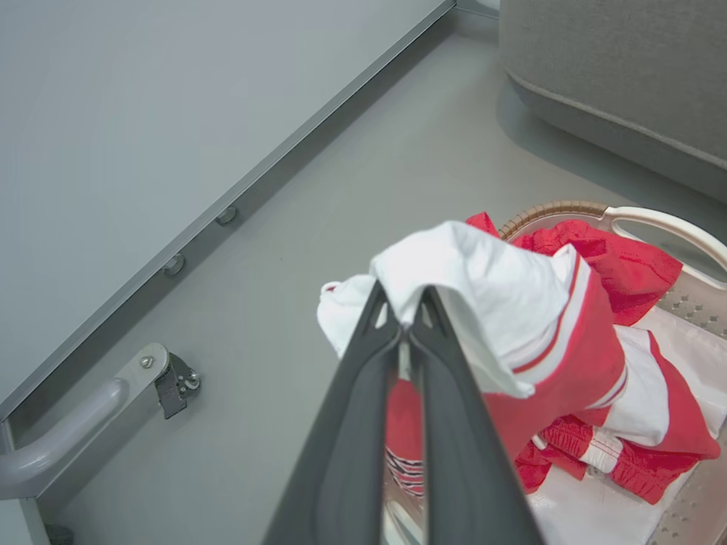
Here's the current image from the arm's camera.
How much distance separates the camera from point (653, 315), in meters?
Approx. 0.303m.
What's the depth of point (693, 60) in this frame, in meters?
Approx. 0.266m.
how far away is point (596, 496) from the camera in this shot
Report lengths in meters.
Approx. 0.274m.
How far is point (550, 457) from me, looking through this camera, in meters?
Approx. 0.279m.
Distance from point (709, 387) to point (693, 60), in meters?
Approx. 0.268m.
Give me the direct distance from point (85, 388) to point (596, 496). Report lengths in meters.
Approx. 0.651m.
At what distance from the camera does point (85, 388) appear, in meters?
Approx. 0.555m.
